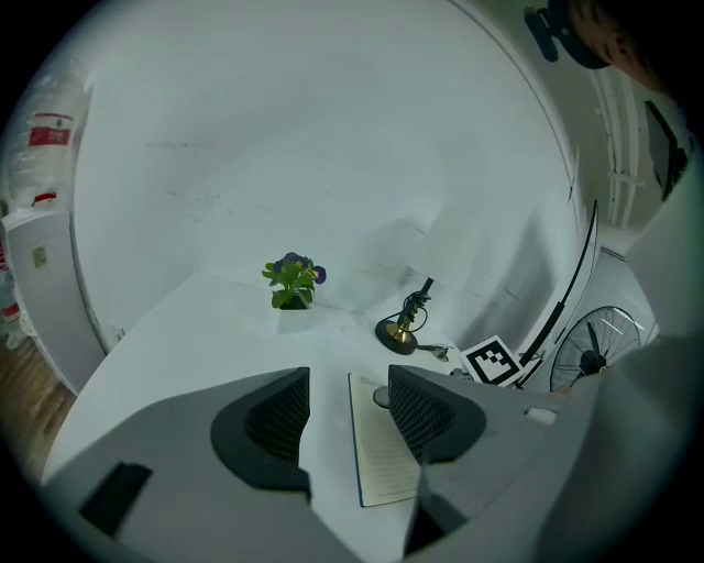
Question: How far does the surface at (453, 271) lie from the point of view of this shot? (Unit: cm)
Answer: Its depth is about 32.4 centimetres.

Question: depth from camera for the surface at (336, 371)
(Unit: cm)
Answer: It's 29.1 centimetres away.

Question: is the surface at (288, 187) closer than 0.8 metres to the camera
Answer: yes

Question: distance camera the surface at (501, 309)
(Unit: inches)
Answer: Somewhere near 31.3 inches.

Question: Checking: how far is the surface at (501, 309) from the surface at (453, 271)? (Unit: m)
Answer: I'd say 0.844 metres.

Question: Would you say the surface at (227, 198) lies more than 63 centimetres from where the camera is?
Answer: no

